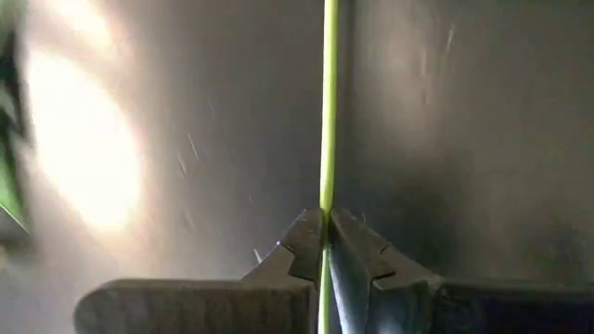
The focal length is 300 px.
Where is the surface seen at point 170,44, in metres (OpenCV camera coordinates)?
(-0.071, -0.069, 0.164)

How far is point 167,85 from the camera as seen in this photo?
0.16 metres

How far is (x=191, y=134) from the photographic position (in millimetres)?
157

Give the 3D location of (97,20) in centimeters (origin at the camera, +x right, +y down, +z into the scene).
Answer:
(-12.5, -9.2, 18.5)

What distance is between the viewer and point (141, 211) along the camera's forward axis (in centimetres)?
16.7

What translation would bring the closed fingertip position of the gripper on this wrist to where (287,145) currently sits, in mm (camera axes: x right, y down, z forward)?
(-15, -30, 28)

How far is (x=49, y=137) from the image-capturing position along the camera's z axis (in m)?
0.20

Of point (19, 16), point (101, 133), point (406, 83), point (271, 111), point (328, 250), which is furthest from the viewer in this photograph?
point (19, 16)

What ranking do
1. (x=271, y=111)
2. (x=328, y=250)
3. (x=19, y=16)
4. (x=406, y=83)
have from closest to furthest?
(x=328, y=250), (x=406, y=83), (x=271, y=111), (x=19, y=16)

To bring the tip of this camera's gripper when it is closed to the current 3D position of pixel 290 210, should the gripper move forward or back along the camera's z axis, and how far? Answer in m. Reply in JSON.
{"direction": "forward", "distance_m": 0.026}

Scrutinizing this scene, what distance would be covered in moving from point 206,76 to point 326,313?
0.13 m

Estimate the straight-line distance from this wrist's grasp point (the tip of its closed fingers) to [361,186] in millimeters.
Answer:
26

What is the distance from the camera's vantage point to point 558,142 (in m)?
0.10

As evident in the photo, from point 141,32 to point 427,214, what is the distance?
7.06 inches

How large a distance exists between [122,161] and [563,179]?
206mm

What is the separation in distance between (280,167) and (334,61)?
0.05m

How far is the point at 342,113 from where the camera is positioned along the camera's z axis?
0.13m

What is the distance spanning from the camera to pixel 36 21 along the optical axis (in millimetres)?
206

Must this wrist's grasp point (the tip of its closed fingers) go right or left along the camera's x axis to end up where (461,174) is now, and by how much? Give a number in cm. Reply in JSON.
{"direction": "right", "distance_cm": 5.1}

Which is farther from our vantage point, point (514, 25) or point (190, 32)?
point (190, 32)

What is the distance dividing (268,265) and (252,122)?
3.67 inches

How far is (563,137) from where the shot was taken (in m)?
0.10

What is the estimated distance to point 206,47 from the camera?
15.5 cm

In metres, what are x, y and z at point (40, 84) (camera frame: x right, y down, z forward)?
(-0.176, -0.058, 0.202)

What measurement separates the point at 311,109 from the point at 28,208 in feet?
0.68

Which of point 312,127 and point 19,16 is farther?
point 19,16

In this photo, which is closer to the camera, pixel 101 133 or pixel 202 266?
pixel 202 266
